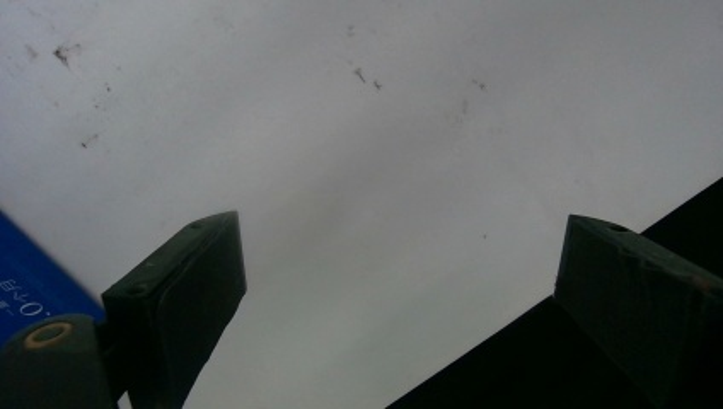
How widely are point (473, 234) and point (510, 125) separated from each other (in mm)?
61

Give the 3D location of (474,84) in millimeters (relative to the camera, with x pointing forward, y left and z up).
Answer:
(187, -57, 61)

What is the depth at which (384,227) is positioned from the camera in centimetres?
20.2

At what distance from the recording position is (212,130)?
188 mm

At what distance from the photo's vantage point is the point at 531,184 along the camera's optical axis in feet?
0.653

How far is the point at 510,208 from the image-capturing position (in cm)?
20.1

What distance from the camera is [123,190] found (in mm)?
193

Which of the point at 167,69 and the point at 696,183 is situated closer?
the point at 167,69

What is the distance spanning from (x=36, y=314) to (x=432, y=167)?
20.4 centimetres

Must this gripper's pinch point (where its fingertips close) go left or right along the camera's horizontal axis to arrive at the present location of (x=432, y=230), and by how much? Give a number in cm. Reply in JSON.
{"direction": "right", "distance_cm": 2.9}

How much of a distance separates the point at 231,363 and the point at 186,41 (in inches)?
6.97

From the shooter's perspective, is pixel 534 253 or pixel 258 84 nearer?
pixel 258 84

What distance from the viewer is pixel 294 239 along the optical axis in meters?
0.202

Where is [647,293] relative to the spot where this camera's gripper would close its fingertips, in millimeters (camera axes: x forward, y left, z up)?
(-45, -44, -9)

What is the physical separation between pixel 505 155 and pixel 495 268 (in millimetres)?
63

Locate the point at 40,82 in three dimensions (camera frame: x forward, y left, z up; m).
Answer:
(0.180, 0.158, 0.060)

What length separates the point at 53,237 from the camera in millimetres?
197

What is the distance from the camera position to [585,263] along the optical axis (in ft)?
0.278

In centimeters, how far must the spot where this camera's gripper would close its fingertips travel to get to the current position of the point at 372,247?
9.2

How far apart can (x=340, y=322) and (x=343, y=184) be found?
81mm

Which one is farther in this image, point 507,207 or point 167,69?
point 507,207

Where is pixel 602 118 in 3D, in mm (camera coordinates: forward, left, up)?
(192, -126, 46)

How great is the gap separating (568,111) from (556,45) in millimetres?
34

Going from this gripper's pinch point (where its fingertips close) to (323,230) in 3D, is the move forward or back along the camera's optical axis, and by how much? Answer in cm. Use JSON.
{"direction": "forward", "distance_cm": 8.8}

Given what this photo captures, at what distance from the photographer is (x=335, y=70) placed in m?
0.183
